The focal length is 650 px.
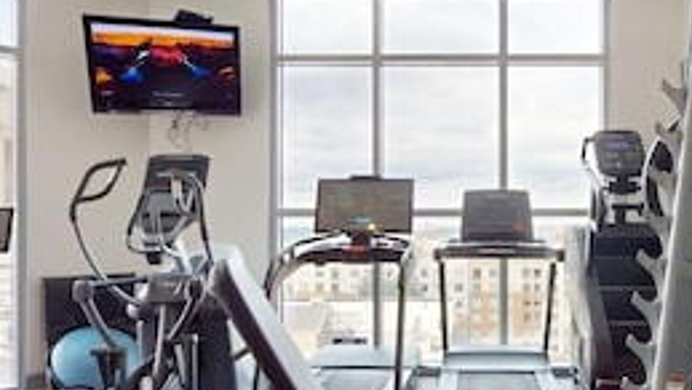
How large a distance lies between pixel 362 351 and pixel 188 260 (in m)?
1.81

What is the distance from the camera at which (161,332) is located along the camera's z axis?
4.04 meters

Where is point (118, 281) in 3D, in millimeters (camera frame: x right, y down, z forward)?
(-1478, 616, 4820)

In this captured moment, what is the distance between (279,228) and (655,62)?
12.5 ft

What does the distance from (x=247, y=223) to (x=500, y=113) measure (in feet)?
8.37

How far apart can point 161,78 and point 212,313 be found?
2347 millimetres

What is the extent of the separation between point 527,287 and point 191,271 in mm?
3045

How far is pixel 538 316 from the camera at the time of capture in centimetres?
562

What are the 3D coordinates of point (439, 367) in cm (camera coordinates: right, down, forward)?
(78, 136, 496)

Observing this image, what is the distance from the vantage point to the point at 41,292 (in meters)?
5.75

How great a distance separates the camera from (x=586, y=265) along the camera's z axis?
173 inches

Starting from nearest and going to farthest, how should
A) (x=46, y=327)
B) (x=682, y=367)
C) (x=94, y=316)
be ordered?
(x=682, y=367) → (x=94, y=316) → (x=46, y=327)

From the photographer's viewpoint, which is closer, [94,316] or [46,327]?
[94,316]

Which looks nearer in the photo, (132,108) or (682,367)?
(682,367)

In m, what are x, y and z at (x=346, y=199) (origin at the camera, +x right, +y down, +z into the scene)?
(0.06, 0.04, 4.63)

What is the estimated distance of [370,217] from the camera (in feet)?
14.8

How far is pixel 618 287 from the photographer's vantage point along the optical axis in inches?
173

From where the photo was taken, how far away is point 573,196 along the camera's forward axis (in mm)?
5687

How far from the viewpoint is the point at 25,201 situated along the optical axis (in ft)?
19.0

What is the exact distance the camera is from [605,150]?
177 inches

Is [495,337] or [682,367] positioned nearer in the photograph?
[682,367]

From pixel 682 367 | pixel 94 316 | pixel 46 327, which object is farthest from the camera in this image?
pixel 46 327

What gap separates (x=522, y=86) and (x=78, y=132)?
388cm
